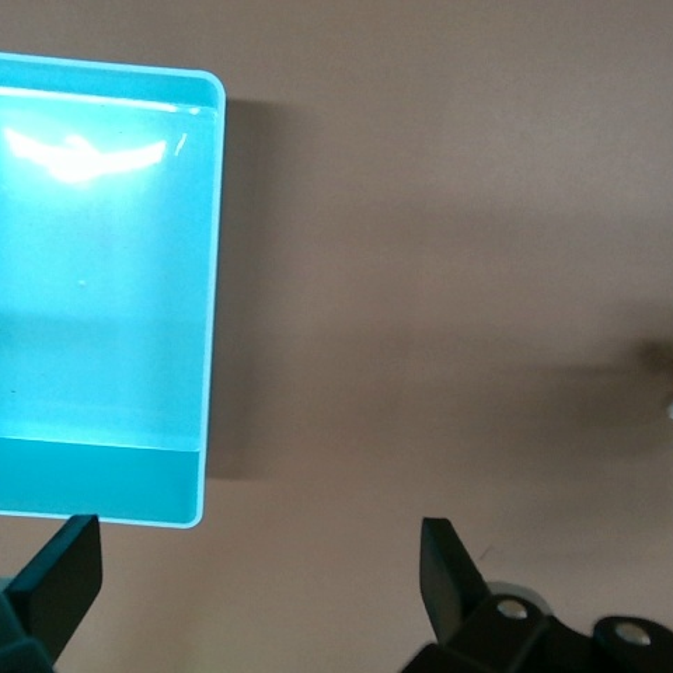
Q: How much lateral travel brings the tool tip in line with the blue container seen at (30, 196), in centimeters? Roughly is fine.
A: Left 20 cm
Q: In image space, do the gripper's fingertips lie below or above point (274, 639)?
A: Above
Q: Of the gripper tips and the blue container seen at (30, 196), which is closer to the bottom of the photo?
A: The gripper tips
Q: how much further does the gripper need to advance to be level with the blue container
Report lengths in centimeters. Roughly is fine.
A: 28 cm
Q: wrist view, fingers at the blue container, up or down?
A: Up
